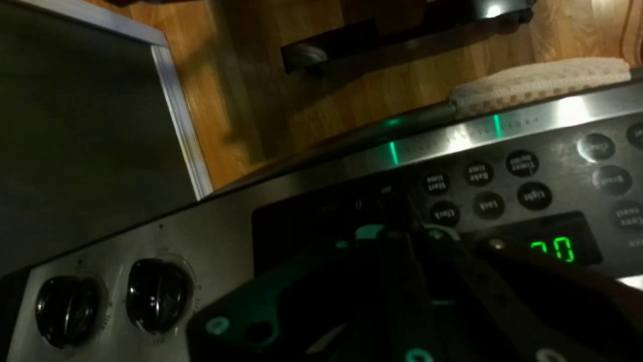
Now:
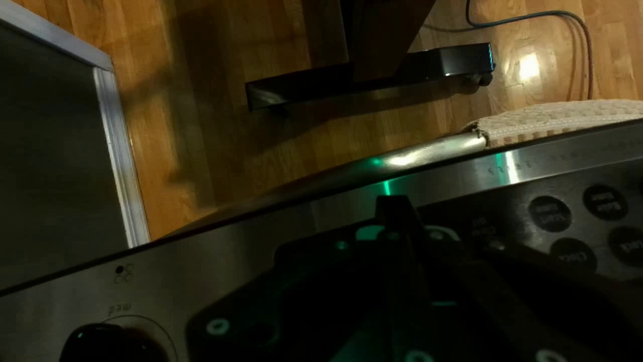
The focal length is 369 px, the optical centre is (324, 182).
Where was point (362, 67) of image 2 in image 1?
[384, 24]
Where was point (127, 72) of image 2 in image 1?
[179, 45]
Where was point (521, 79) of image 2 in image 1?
[569, 11]
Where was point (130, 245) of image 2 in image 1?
[198, 197]
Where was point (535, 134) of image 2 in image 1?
[499, 100]
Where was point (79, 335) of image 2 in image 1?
[138, 264]
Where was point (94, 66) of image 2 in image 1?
[151, 44]
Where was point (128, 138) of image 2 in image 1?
[187, 106]
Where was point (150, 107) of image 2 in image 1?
[202, 76]
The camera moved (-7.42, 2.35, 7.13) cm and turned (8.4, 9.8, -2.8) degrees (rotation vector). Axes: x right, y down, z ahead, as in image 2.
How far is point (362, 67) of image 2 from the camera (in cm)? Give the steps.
In image 1: (384, 24)
Lens distortion: small
Without the rotation = (384, 24) rotated by (-8.4, -9.8, 2.8) degrees = (325, 88)
Shift in x = 325 - 362 = -37 px
Pixels from centre = 325 - 324 = 1 px
Depth = (focal length · move right - pixels from centre · move ahead) / shift = (369 · (-7.42) - 1 · 7.13) / (-37) = (-2737.98 - 7.13) / (-37) = -2745.11 / (-37) = 74.2 cm
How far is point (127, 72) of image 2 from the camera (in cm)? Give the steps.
In image 1: (179, 45)
Lens distortion: small
Without the rotation = (179, 45) rotated by (-8.4, -9.8, 2.8) degrees = (115, 87)
Shift in y = 87 - 72 = 15 px
Pixels from centre = 87 - 182 = -95 px
Depth = (focal length · move down - pixels from centre · move ahead) / shift = (369 · 2.35 - (-95) · 7.13) / 15 = (867.15 - (-677.35)) / 15 = 1544.5 / 15 = 103.0 cm
